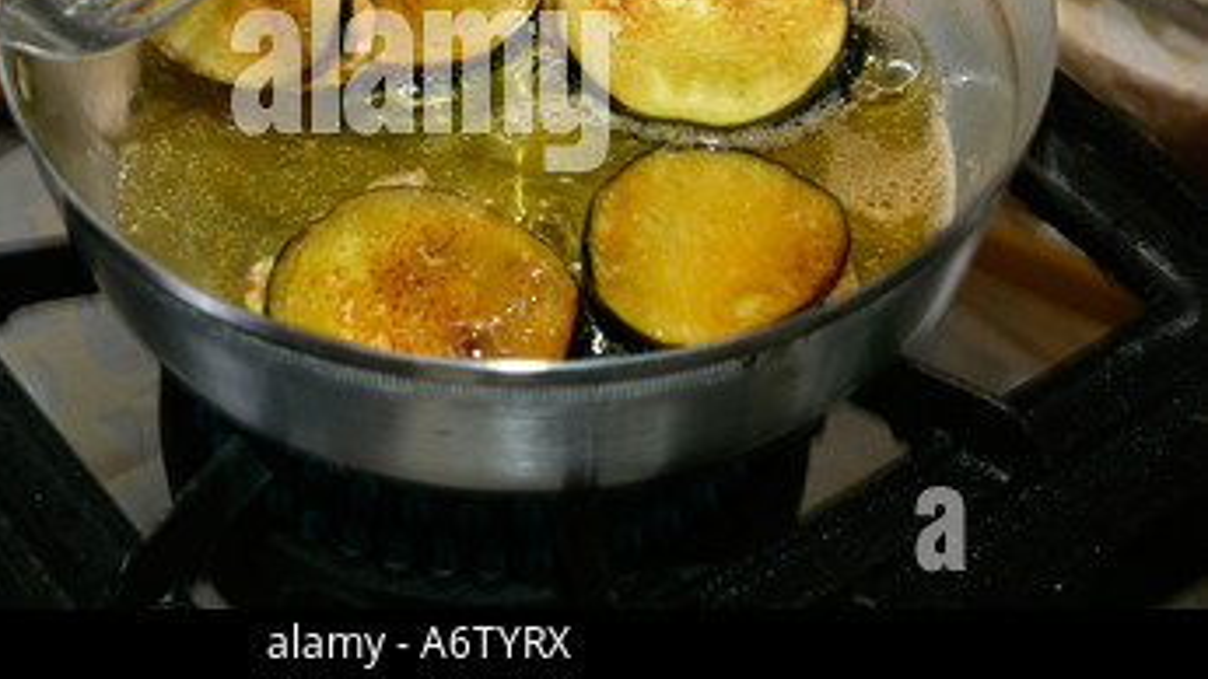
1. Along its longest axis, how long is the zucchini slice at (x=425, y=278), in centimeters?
7.2 cm
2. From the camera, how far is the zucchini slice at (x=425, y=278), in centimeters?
57.7 cm
